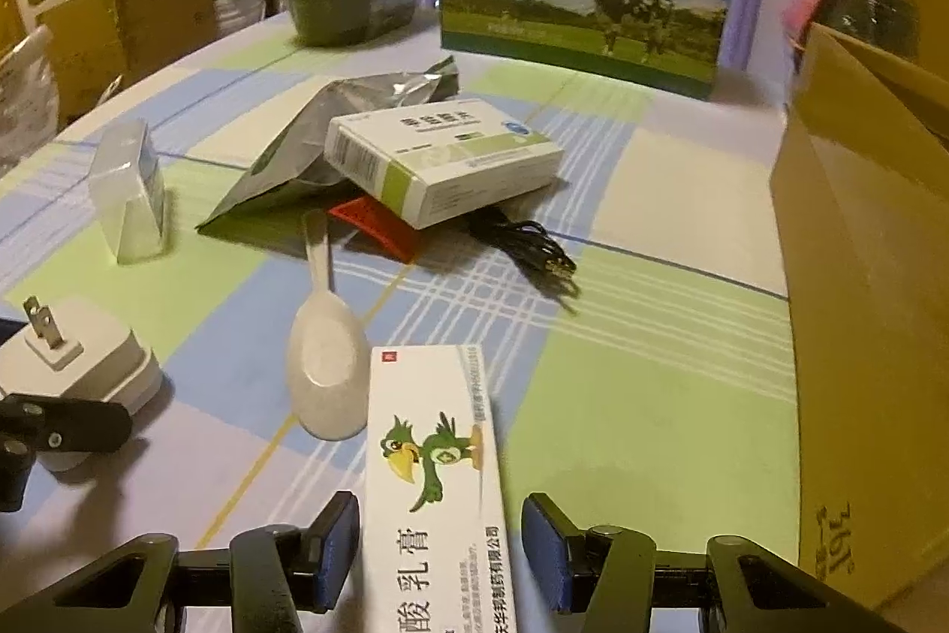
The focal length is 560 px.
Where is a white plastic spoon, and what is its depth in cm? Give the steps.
Position in the image: (329, 348)
Endpoints: (293, 324), (362, 327)
Span in the image = √((362 - 293)² + (327 - 324)²) = 69 px
Real span ≈ 2.8 cm
Distance = focal length · real span / span in the image = 560 · 2.8 / 69 = 22.7 cm
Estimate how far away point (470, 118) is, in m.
0.302
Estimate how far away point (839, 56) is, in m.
0.197
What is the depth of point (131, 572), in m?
0.078
